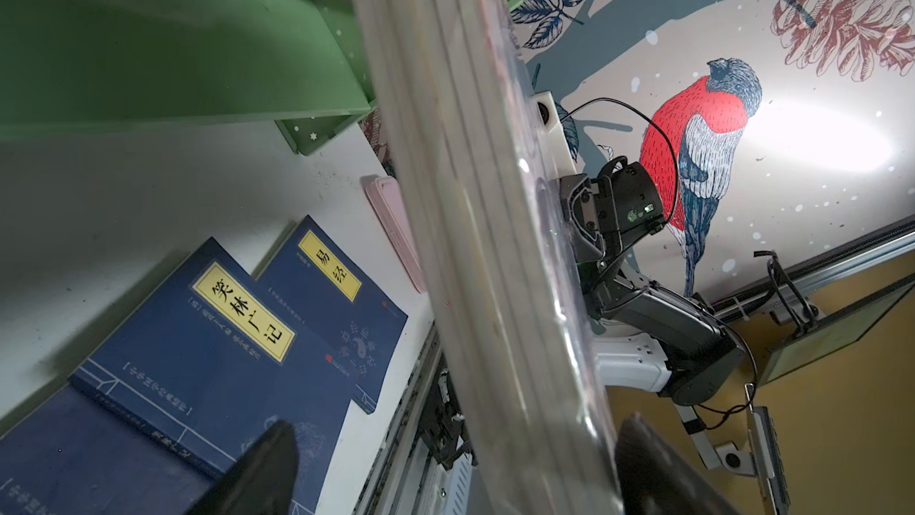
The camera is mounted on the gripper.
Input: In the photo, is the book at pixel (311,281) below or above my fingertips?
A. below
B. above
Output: B
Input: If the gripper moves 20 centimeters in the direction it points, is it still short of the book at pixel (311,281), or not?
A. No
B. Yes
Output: B
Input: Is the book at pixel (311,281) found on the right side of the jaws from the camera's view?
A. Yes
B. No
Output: B
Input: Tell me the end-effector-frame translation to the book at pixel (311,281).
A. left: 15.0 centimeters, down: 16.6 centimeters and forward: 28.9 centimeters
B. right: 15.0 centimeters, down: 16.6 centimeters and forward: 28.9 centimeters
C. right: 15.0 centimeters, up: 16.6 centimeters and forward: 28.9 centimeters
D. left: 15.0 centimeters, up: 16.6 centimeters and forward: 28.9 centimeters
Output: A
